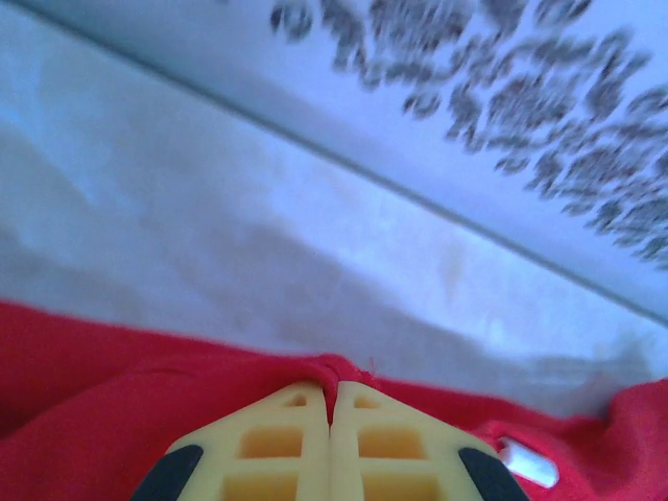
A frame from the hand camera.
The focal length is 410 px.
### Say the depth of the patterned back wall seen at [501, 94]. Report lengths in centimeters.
14.9 cm

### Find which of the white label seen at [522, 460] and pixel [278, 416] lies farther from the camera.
The white label seen at [522, 460]

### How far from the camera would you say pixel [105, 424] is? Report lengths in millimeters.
99 mm

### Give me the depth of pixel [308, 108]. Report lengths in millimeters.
166 mm

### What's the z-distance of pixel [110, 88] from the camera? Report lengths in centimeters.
13.7 cm

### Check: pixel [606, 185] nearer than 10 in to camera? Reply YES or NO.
YES

